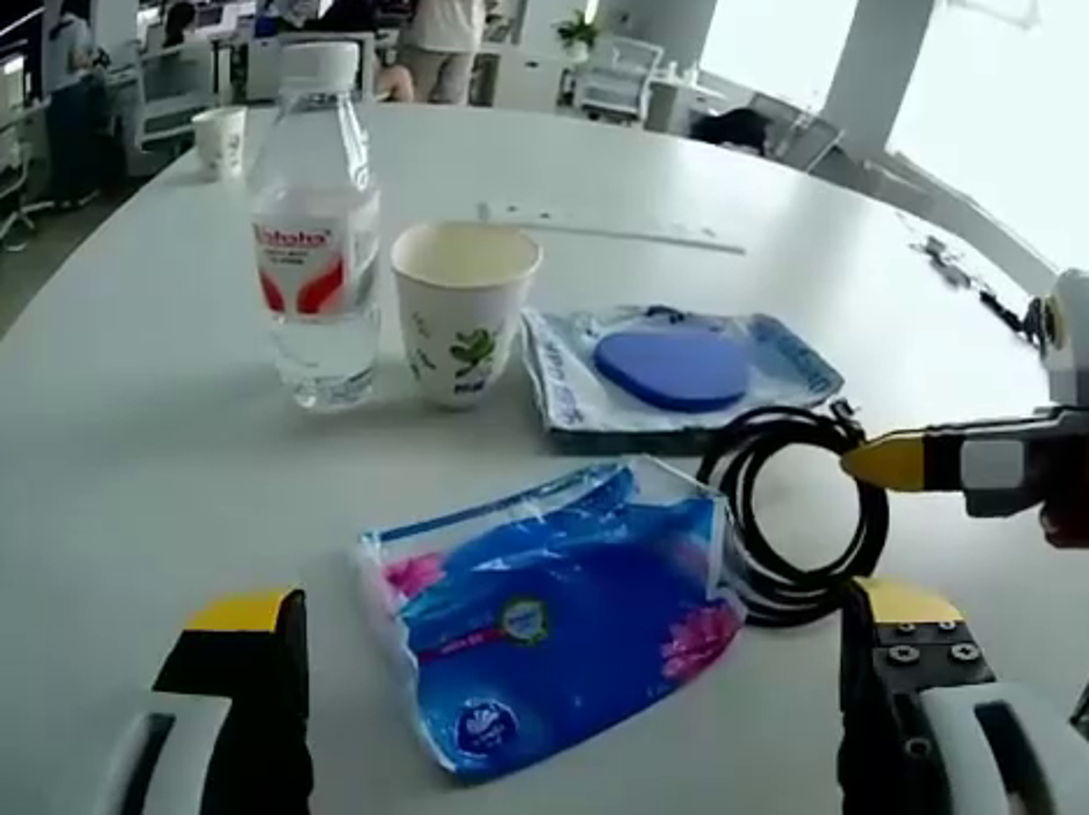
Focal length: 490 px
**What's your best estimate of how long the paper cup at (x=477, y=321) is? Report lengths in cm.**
Looks like 9.1 cm.

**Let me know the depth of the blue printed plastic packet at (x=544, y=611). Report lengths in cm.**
About 15.9 cm.

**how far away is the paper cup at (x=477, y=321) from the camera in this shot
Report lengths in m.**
It's 0.215 m away.

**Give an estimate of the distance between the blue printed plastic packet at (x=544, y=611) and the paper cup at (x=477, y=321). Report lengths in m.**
Looks like 0.125 m.

